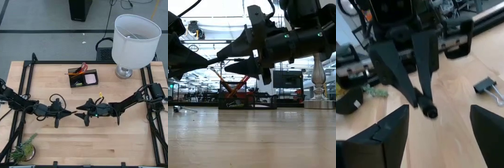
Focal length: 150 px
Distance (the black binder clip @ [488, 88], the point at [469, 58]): 14 cm
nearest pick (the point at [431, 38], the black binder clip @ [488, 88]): the point at [431, 38]
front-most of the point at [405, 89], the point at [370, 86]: the point at [405, 89]
